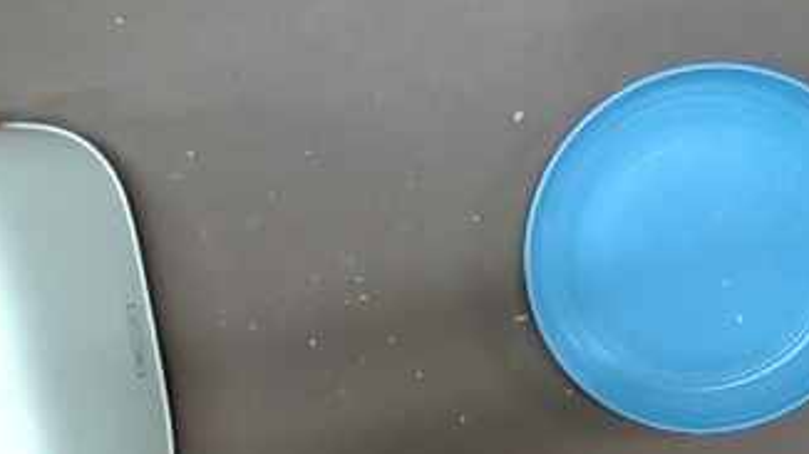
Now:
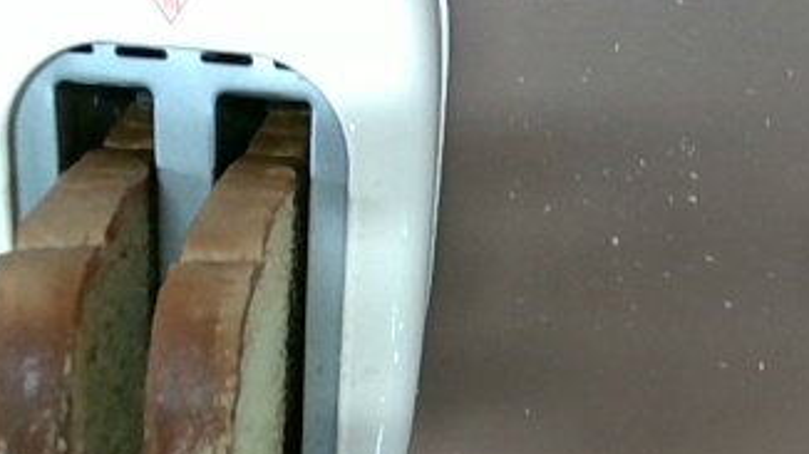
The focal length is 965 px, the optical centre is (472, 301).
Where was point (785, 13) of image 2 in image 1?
[392, 143]
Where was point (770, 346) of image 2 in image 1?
[465, 401]
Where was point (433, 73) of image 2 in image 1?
[12, 258]
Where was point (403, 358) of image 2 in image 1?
out of view
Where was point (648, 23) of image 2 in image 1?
[290, 173]
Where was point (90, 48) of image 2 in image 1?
out of view
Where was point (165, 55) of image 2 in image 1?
out of view
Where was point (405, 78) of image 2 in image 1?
out of view
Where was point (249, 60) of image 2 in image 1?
out of view
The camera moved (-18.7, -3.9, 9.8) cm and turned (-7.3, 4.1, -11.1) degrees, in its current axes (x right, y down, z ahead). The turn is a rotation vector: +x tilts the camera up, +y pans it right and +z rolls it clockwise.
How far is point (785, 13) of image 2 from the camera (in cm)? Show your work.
Same point in image 1: (392, 143)
Lens distortion: small
Corrected for the turn = (392, 143) rotated by (7.3, -4.1, 11.1) degrees = (364, -8)
Shift in x = 364 − 785 = -421 px
Pixels from centre = 364 − 472 = -108 px
Depth = (focal length × move right − pixels from centre × move ahead) / shift = (965 × (-18.7) − (-108) × 9.8) / (-421) = (-18045.5 − (-1058.4)) / (-421) = -16987.1 / (-421) = 40.3 cm
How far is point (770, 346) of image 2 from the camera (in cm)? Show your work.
Same point in image 1: (465, 401)
Lens distortion: small
Corrected for the turn = (465, 401) rotated by (7.3, -4.1, 11.1) degrees = (389, 269)
Shift in x = 389 − 770 = -381 px
Pixels from centre = 389 − 472 = -83 px
Depth = (focal length × move right − pixels from centre × move ahead) / shift = (965 × (-18.7) − (-83) × 9.8) / (-381) = (-18045.5 − (-813.4)) / (-381) = -17232.1 / (-381) = 45.2 cm
